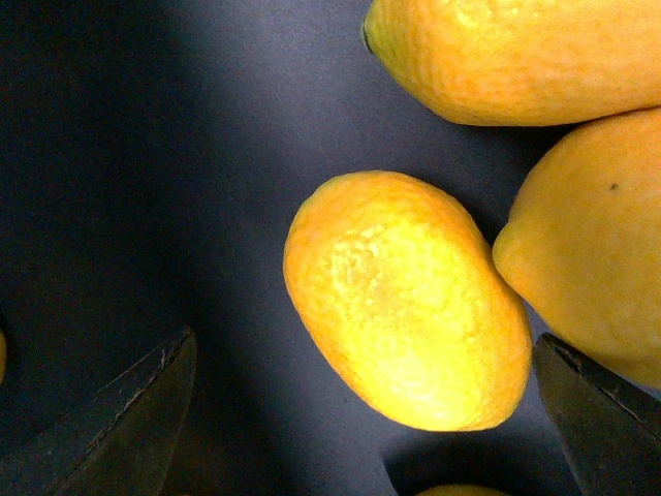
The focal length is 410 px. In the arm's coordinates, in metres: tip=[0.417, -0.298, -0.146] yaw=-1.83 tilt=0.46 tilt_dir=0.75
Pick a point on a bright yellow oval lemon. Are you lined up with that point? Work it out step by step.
Bright yellow oval lemon: at (408, 300)
Spot straight below the gripper: (364, 343)
Gap right in the image ≈ 0.010 m
Gap up in the image ≈ 0.013 m
Image right, in the arm's axes = (cos(yaw), sin(yaw)) = (cos(-1.83), sin(-1.83)) = (-0.256, -0.967)
Image up, in the arm's axes = (-sin(yaw), cos(yaw)) = (0.967, -0.256)
Move = gap right * image right + gap up * image up = 0.010 * (-0.256, -0.967) + 0.013 * (0.967, -0.256) = (0.010, -0.013) m
Goal = tip + move = (0.417, -0.298) + (0.010, -0.013) = (0.427, -0.311) m
Length of the move = sqrt(0.010^2 + (-0.013)^2) = 0.016 m
Lined up (within 0.02 m)? 0.016 < 0.02, so yes
